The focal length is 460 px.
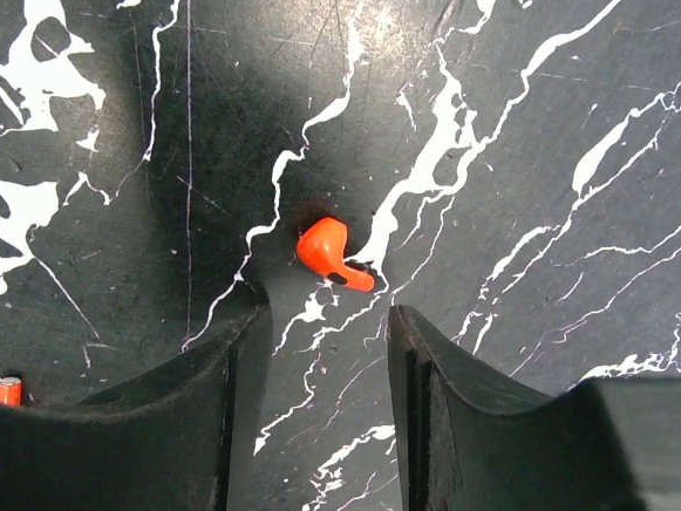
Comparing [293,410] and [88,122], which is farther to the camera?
[293,410]

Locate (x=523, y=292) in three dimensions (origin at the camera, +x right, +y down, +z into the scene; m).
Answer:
(0.072, 0.015, 0.179)

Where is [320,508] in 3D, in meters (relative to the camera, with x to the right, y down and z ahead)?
(-0.010, 0.125, 0.225)

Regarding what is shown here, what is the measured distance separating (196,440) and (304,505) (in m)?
0.175

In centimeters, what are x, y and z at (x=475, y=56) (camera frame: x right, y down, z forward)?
(3.7, -5.5, 12.6)

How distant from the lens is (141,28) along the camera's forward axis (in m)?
0.105

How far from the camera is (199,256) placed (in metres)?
0.138

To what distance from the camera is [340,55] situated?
11.8cm

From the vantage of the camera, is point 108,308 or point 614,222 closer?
point 108,308

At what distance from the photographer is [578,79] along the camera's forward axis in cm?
13.6

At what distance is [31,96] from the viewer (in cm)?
10.7

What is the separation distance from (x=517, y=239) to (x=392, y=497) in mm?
154

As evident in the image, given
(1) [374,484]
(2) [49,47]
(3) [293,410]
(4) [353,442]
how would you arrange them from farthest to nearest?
(1) [374,484] → (4) [353,442] → (3) [293,410] → (2) [49,47]

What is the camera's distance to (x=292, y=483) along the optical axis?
0.208m

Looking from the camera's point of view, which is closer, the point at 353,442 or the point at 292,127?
the point at 292,127

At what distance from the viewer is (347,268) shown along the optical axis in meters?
0.141

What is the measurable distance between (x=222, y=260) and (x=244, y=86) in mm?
51

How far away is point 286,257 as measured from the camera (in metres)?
0.145

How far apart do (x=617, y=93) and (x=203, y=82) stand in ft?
0.408

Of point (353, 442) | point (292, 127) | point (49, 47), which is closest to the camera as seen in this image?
point (49, 47)

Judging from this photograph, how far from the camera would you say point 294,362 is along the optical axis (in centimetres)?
16.9

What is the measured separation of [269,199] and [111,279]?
0.168ft

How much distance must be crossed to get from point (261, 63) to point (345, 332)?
94mm
